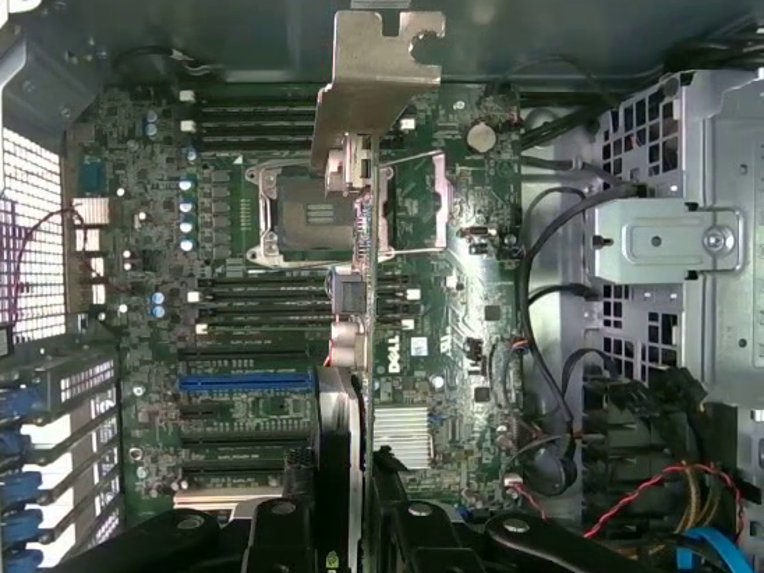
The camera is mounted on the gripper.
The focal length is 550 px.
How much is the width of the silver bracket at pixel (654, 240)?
4.8 centimetres

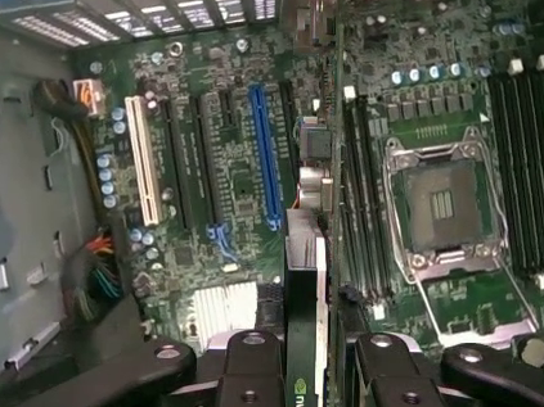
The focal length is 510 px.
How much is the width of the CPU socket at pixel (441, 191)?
7.7 centimetres

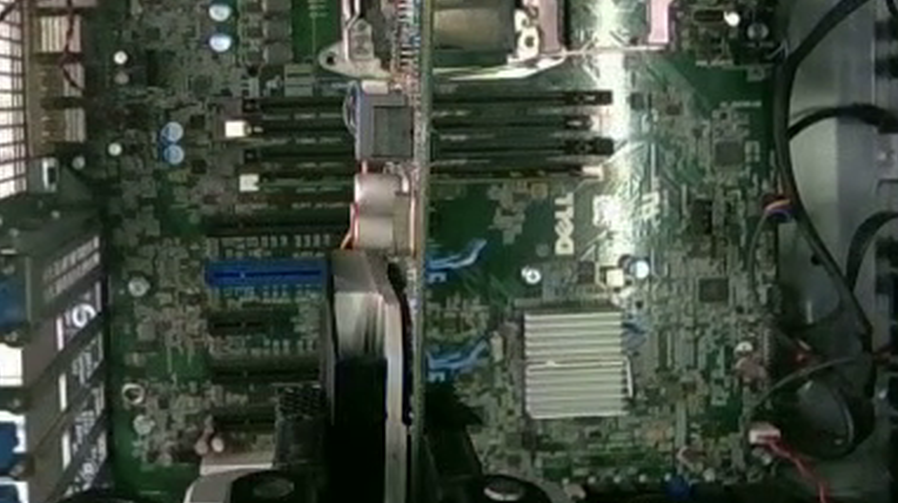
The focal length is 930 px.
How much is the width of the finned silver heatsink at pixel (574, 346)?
4.3 centimetres

